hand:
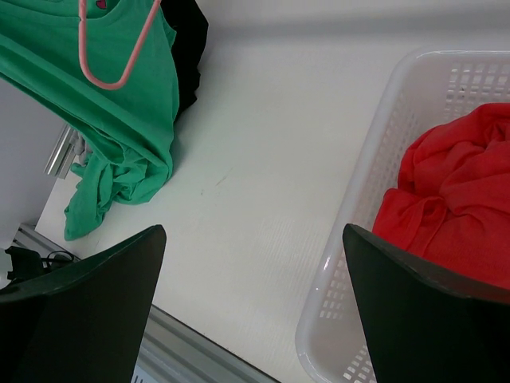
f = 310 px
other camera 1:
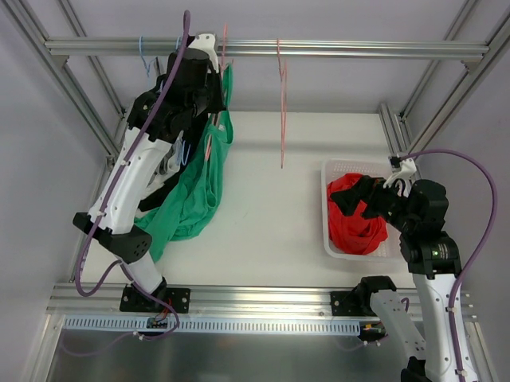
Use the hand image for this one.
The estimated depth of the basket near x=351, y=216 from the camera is thirty centimetres.
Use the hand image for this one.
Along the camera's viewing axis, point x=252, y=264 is forty-five centimetres out.
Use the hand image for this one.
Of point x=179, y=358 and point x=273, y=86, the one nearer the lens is point x=179, y=358.
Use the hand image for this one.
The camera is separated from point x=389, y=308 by ten centimetres.
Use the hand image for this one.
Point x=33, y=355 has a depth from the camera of six centimetres.
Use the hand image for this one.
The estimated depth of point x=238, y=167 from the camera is fifty-one centimetres.
